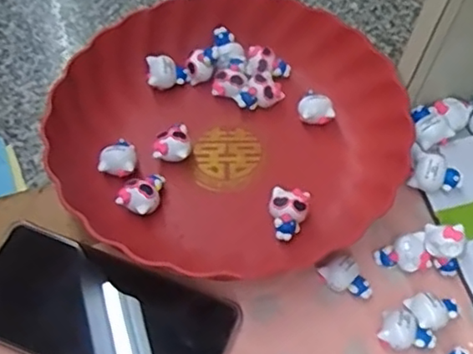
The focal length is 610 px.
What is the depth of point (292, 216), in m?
0.403
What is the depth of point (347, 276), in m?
0.391
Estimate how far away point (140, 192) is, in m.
0.410
